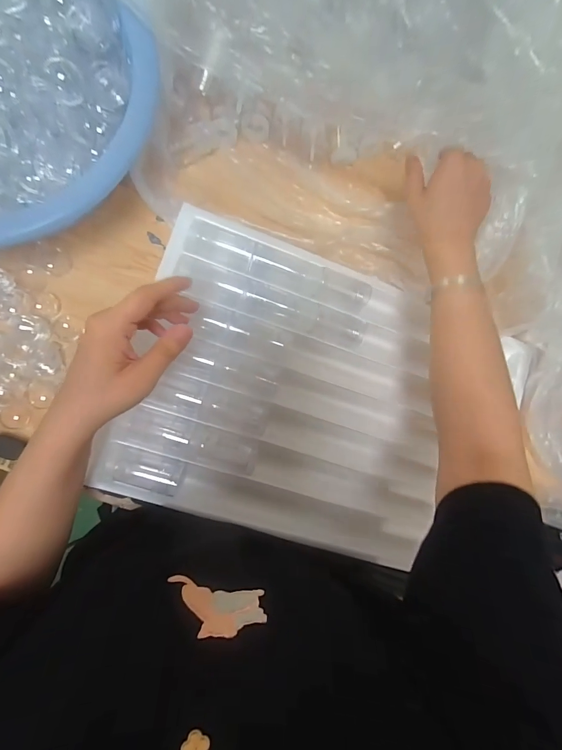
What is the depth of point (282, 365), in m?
0.389
